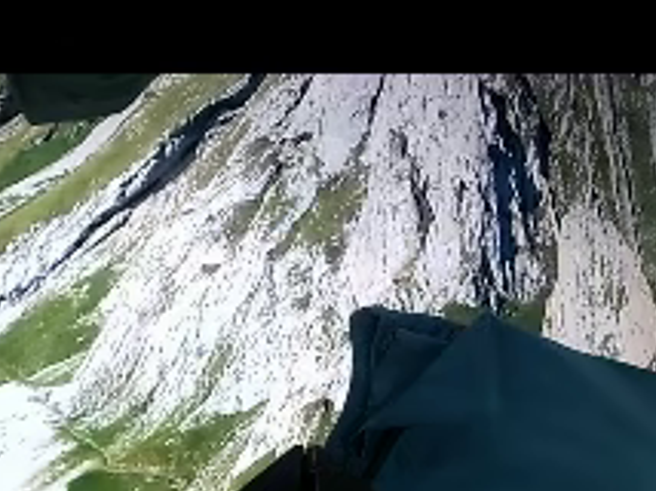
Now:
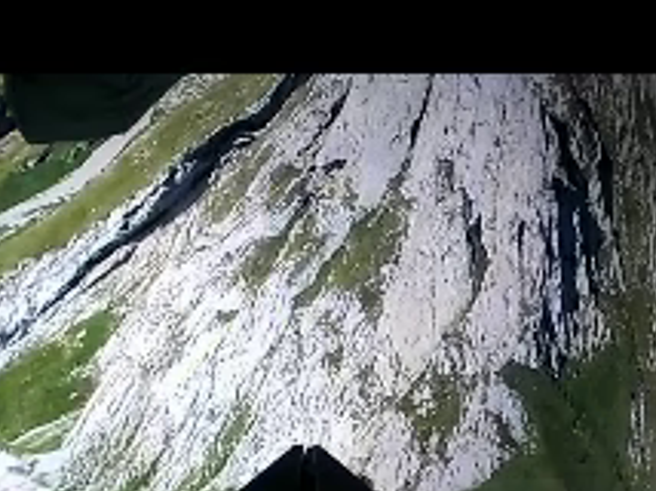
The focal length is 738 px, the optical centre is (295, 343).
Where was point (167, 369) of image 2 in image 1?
[160, 315]
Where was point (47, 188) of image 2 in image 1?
[53, 162]
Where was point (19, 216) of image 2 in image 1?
[30, 186]
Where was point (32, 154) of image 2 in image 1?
[39, 133]
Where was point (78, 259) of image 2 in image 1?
[81, 223]
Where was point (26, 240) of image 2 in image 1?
[35, 208]
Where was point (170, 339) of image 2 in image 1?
[162, 289]
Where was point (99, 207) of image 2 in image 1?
[99, 178]
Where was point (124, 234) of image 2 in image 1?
[121, 201]
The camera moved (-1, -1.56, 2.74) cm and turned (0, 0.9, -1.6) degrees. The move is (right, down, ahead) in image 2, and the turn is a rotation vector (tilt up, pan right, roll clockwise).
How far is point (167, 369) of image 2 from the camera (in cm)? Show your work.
In image 1: (160, 315)
Lens distortion: small
With the camera's turn undone = (160, 315) rotated by (0, -0.9, 1.6) degrees = (149, 311)
Disparity in y = 311 - 369 = -58 px
Pixels from centre = 311 - 343 = -32 px
Depth = (focal length × move down - pixels from centre × move ahead) / disparity = (738 × (-1.56) - (-32) × 2.74) / (-58) = (-1151.28 - (-87.68)) / (-58) = -1063.6 / (-58) = 18.3 cm
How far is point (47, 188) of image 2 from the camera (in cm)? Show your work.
In image 1: (53, 162)
Lens distortion: small
With the camera's turn undone = (53, 162) rotated by (0, -0.9, 1.6) degrees = (45, 154)
Disparity in y = 154 - 188 = -34 px
Pixels from centre = 154 - 343 = -189 px
Depth = (focal length × move down - pixels from centre × move ahead) / disparity = (738 × (-1.56) - (-189) × 2.74) / (-34) = (-1151.28 - (-517.86)) / (-34) = -633.42 / (-34) = 18.6 cm
